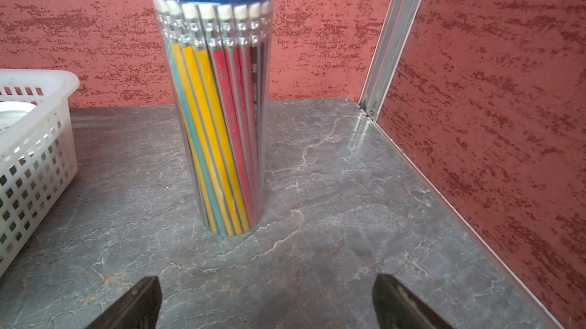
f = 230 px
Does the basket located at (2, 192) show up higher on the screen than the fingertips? yes
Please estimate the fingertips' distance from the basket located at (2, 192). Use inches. 8.5 in
